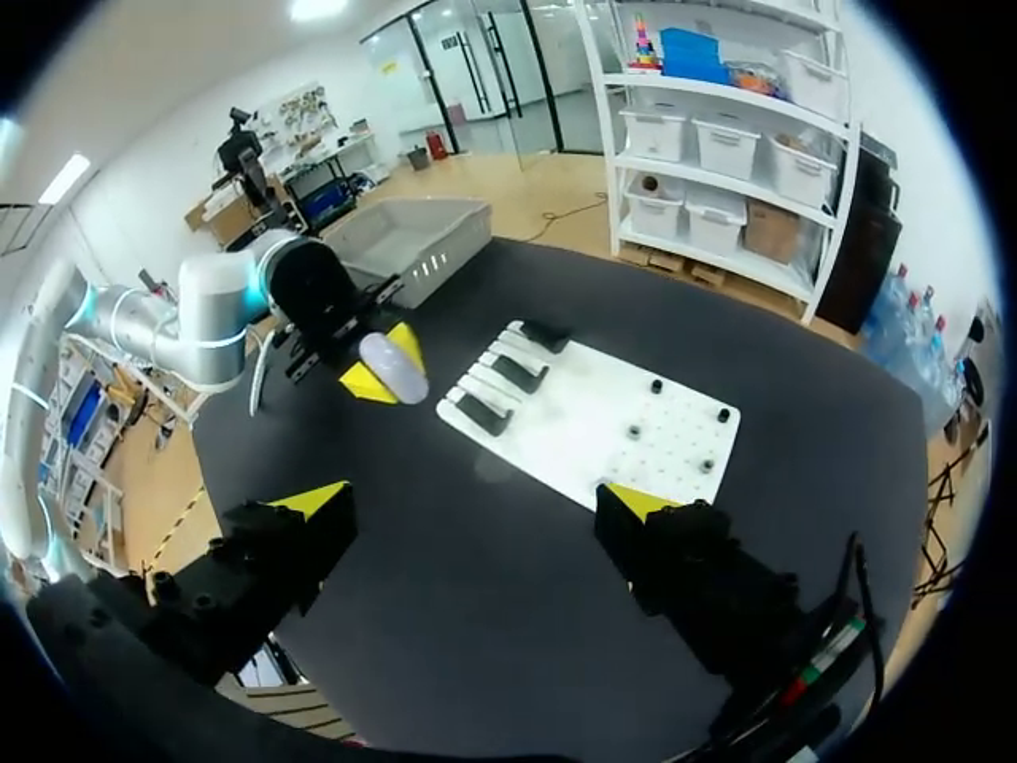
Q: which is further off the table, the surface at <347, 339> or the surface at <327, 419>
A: the surface at <347, 339>
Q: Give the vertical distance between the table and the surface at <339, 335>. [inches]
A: 5.7 inches
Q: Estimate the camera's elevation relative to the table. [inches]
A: 11.8 inches
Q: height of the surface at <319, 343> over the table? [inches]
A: 6.0 inches
